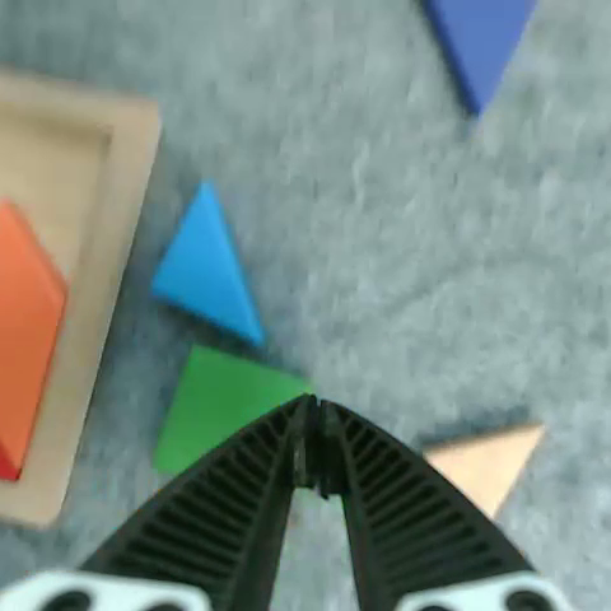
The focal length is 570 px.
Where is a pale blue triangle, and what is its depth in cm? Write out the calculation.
Position in the image: (201, 279)
Edge pixels: (152, 291), (237, 262)
Size in the image = sqrt((237 - 152)^2 + (291 - 262)^2) = 90 px
Actual size: about 2.4 cm
Distance from the camera = focal length * actual size / size in the image = 570 * 2.4 / 90 = 15.2 cm
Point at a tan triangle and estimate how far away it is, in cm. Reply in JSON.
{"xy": [484, 467], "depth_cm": 15.4}
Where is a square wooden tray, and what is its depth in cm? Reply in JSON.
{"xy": [65, 149], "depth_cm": 16.6}
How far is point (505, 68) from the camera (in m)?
0.173
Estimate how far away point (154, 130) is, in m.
0.163
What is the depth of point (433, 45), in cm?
17.4
